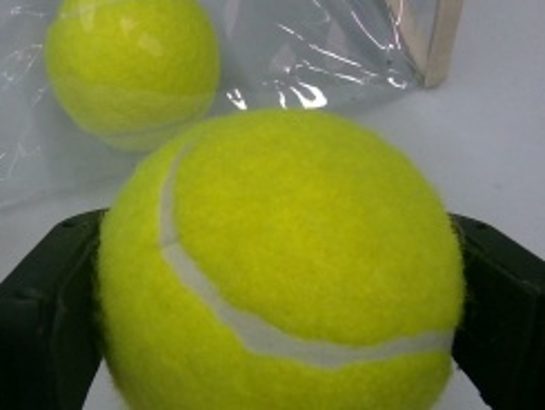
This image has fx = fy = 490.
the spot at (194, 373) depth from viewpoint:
2.6 in
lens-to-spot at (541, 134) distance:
9.5 in
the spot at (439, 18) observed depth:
8.2 in
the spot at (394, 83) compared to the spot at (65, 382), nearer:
the spot at (65, 382)
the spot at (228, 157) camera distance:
3.1 in
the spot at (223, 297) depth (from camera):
2.6 in
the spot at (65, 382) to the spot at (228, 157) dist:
1.6 in
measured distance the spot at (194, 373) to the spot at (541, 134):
9.1 in
